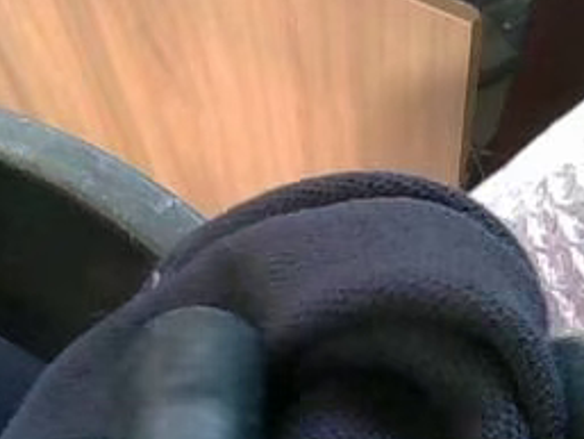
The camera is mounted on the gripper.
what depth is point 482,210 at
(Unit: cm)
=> I'd say 10.5 cm.
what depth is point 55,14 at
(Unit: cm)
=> I'd say 68.5 cm.
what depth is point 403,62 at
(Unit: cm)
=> I'd say 46.4 cm.
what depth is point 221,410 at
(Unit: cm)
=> I'd say 7.4 cm.
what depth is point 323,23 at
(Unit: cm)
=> I'd say 48.0 cm.
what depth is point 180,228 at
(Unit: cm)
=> I'd say 16.8 cm.
